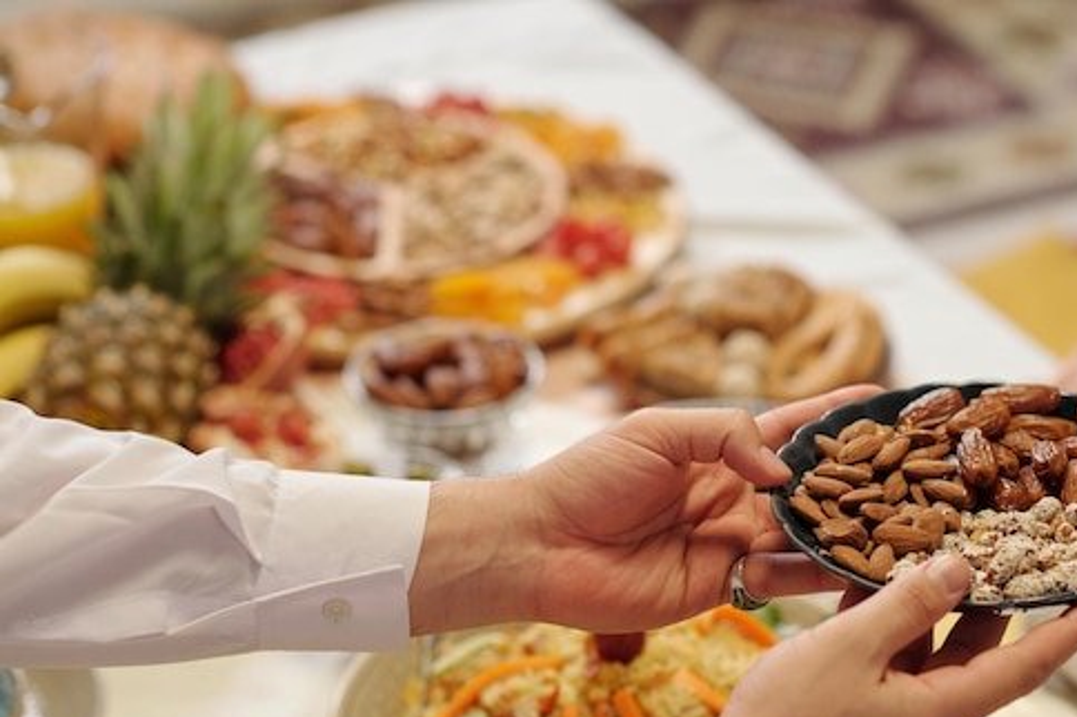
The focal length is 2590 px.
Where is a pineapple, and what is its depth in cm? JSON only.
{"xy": [165, 270], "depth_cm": 180.0}
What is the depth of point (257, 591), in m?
1.33
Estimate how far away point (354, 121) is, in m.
2.15
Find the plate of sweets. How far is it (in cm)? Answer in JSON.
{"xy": [466, 210], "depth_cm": 200.8}
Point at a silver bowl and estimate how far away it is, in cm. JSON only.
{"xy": [446, 419], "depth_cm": 166.1}
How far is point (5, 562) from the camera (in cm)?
129.6
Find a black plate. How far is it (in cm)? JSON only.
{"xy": [969, 390], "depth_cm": 136.3}
